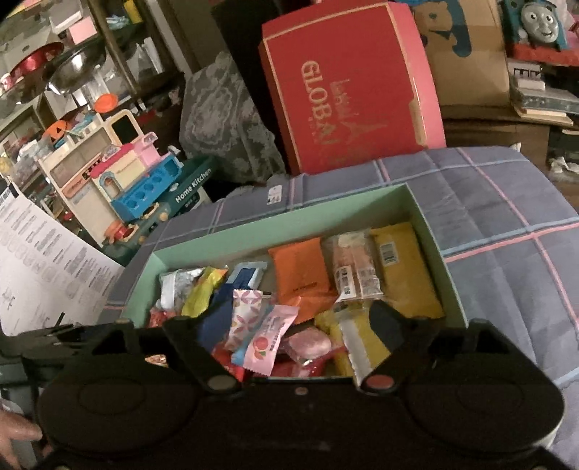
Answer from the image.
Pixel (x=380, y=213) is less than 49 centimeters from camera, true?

Yes

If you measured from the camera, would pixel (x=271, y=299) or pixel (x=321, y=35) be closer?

pixel (x=271, y=299)

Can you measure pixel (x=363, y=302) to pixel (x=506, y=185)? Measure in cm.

28.5

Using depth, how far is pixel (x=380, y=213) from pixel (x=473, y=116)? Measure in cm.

38.6

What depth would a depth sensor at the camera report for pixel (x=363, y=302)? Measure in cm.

21.7

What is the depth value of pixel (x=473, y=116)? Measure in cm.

44.6

